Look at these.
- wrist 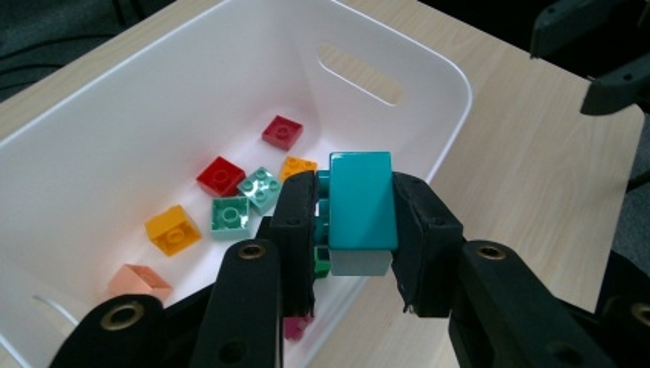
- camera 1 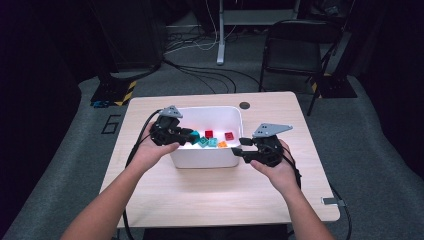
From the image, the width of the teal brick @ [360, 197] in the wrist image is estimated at 2 cm.
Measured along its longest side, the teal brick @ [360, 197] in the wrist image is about 4 cm.
